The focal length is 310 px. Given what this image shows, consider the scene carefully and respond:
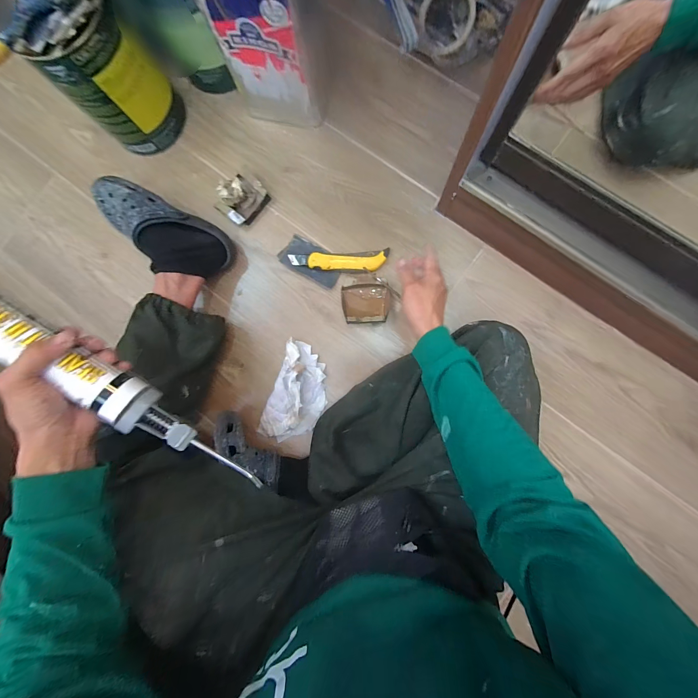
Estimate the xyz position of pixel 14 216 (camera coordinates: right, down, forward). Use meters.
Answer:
(-0.703, -0.277, 0.644)

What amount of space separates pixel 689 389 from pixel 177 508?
33.45 inches

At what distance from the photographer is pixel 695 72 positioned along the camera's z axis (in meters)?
0.432

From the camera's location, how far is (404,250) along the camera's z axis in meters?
0.580

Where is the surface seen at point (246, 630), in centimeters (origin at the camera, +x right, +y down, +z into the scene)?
(-12.7, 34.8, 37.8)

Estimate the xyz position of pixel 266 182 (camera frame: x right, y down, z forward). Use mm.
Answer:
(-162, -330, 605)

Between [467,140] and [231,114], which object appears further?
[231,114]

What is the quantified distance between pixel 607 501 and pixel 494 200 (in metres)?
0.548

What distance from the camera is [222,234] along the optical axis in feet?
1.871

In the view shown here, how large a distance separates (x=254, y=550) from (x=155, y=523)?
135mm

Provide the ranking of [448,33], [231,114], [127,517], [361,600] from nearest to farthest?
[361,600] → [127,517] → [448,33] → [231,114]

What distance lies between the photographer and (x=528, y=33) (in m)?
0.263

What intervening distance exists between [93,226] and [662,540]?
121.6 centimetres

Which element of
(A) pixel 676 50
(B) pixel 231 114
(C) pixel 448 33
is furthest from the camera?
(B) pixel 231 114

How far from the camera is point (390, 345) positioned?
0.573 m

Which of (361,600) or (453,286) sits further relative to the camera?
(453,286)

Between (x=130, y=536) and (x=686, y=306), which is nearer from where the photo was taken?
(x=130, y=536)

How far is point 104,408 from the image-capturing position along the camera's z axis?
12.19 inches

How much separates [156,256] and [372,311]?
39.3cm

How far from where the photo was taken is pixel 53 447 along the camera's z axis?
0.972 feet

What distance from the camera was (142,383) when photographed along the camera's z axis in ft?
1.087

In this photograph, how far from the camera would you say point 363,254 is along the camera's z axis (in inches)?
22.35

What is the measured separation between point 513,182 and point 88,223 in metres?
0.804
